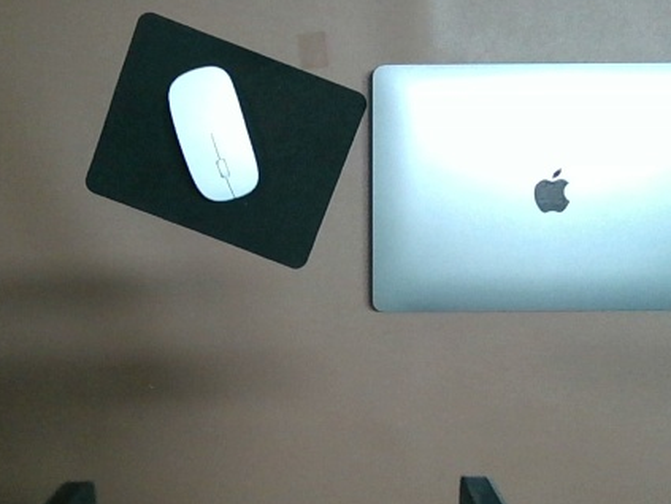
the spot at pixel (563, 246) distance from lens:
21.0 inches
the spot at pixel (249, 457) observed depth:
22.4 inches
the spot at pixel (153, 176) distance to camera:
21.0 inches
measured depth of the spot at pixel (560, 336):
21.8 inches
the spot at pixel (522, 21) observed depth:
20.3 inches
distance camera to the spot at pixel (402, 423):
22.2 inches
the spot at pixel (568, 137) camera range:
20.5 inches
